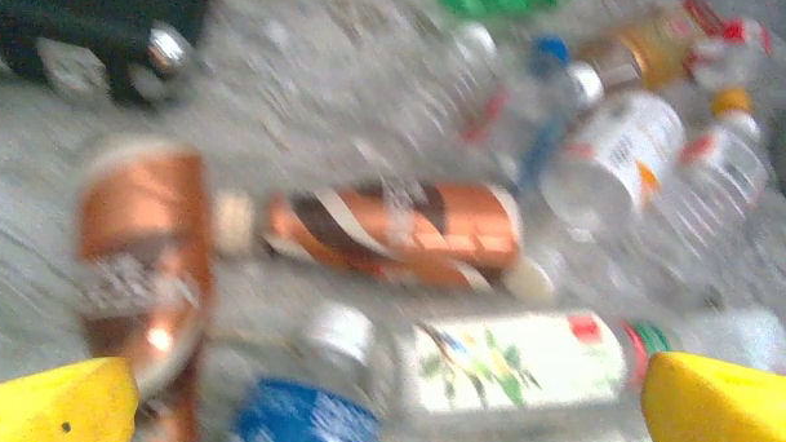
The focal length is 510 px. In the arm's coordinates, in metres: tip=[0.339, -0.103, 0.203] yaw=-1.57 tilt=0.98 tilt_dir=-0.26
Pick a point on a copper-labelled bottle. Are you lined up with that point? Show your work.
Copper-labelled bottle: pixel (393, 233)
Spot straight below the gripper: (268, 424)
Error right in the image ≈ 0.054 m
Error up in the image ≈ 0.092 m
Image right, in the arm's axes = (cos(yaw), sin(yaw)) = (cos(-1.57), sin(-1.57)) = (0.001, -1.000)
Image up, in the arm's axes = (-sin(yaw), cos(yaw)) = (1.000, 0.001)
Move = error right · image right + error up · image up = 0.054 · (0.001, -1.000) + 0.092 · (1.000, 0.001) = (0.092, -0.054) m
New position = tip + move = (0.339, -0.103) + (0.092, -0.054) = (0.431, -0.157) m
Length of the move = √(0.092² + (-0.054)²) = 0.107 m
Lined up (within 0.02 m)? 0.107 ≥ 0.02, so no
